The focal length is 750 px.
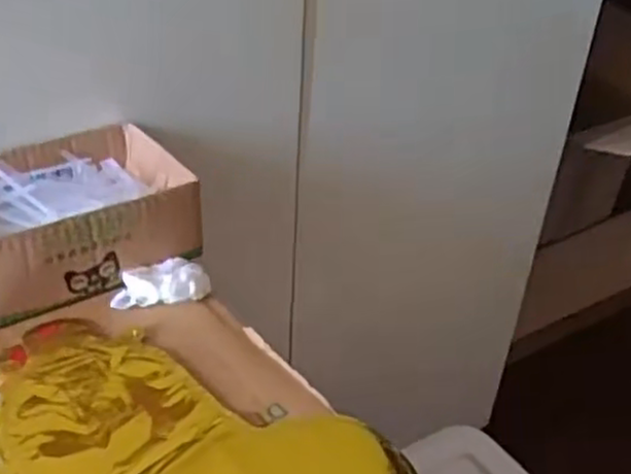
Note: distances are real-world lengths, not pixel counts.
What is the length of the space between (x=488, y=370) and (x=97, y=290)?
2.791 feet

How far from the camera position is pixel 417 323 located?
117.8cm

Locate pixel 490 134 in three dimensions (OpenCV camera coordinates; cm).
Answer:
(25.5, -14.9, 110.0)

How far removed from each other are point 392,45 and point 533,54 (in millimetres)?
194

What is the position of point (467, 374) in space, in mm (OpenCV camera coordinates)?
(247, 224, 1225)

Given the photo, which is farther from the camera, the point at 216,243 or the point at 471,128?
the point at 471,128

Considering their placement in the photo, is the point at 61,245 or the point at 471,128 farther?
the point at 471,128

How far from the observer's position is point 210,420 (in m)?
0.45

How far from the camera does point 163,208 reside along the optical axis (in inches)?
21.77

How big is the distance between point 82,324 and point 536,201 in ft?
2.60

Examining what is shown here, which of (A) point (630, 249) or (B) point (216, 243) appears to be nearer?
(B) point (216, 243)

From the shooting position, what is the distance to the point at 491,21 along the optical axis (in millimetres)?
1042

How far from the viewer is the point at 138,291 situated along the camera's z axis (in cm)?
54.5

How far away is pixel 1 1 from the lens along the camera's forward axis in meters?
0.65

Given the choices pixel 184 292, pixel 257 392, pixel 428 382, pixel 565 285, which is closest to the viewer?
pixel 257 392

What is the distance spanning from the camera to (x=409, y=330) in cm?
118.0

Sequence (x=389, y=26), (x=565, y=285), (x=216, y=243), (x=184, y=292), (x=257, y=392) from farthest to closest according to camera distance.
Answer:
(x=565, y=285), (x=389, y=26), (x=216, y=243), (x=184, y=292), (x=257, y=392)

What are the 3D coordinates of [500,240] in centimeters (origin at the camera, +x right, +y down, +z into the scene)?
(28.2, 0.6, 115.0)

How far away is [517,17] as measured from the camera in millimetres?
1033

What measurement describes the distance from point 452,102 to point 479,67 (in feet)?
0.20

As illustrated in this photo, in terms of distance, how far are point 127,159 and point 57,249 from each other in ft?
0.51

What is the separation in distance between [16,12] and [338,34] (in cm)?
49.0

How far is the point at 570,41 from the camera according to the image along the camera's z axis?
40.26 inches
